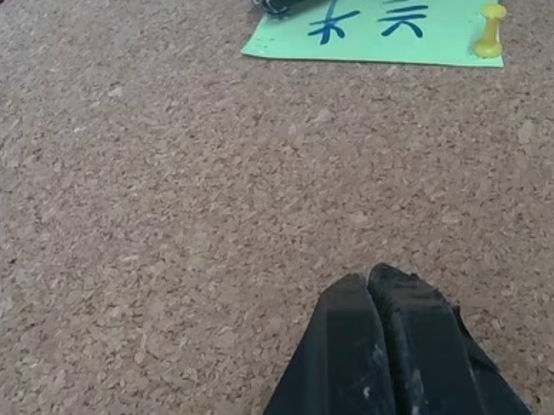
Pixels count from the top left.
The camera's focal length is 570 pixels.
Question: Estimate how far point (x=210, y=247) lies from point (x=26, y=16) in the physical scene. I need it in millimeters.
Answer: around 135 millimeters

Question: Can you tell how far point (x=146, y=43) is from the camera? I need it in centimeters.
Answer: around 18.0 centimeters

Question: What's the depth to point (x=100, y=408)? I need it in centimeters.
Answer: around 9.9 centimeters

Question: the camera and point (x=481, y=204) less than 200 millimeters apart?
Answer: yes

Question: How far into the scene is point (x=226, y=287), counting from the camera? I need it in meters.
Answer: around 0.112 meters

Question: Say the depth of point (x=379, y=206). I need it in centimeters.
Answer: around 12.0 centimeters

